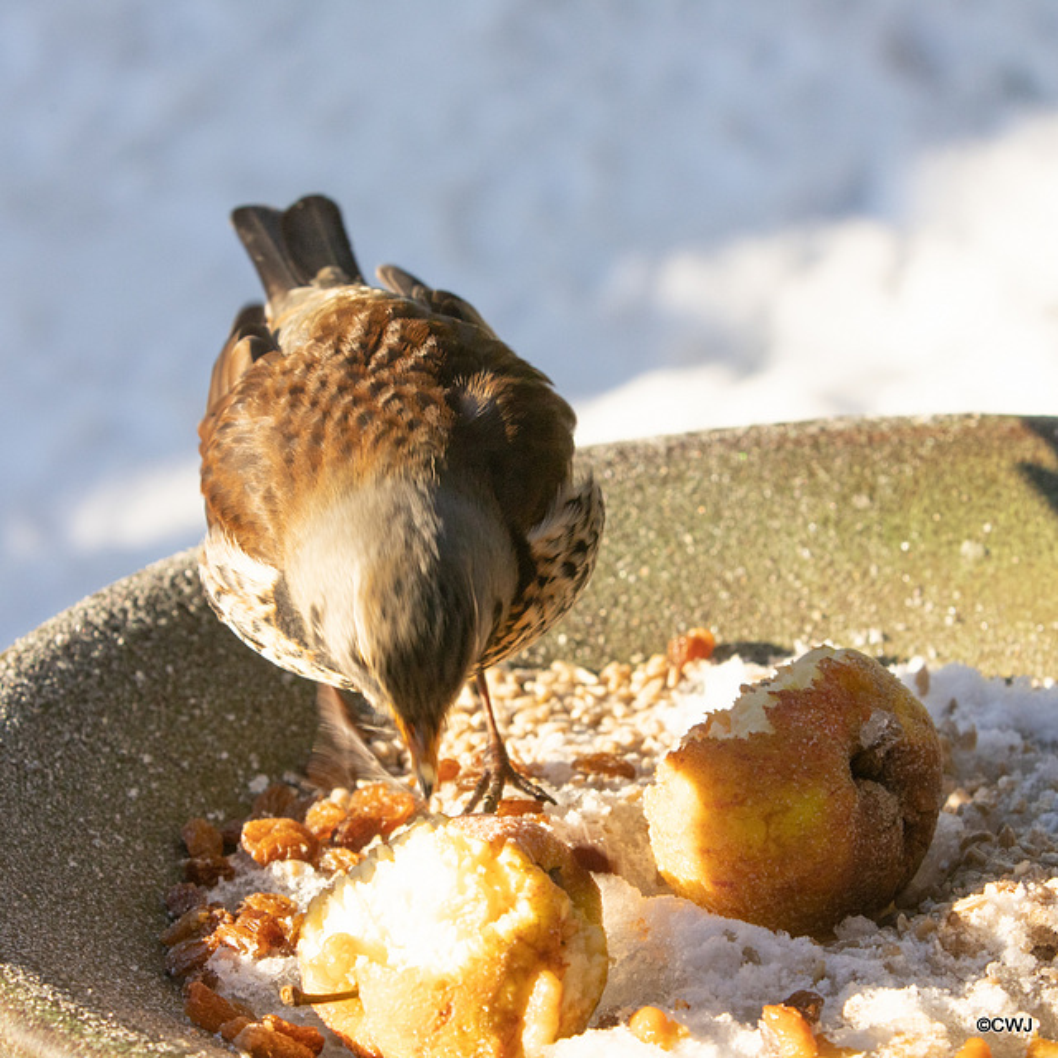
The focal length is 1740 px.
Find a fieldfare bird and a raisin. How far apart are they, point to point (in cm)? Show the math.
Fieldfare bird: at (387, 488), depth ~ 36.5 cm
Raisin: at (374, 814), depth ~ 42.0 cm
Offset across the image ~ 7.8 cm
Depth offset = 42.0 - 36.5 = 5.5 cm
Distance = sqrt(offset across the image**2 + depth offset**2) = sqrt(7.8**2 + 5.5**2) = 9.5 cm
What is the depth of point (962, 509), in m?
0.503
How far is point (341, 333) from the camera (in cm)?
40.9
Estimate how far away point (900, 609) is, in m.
0.498
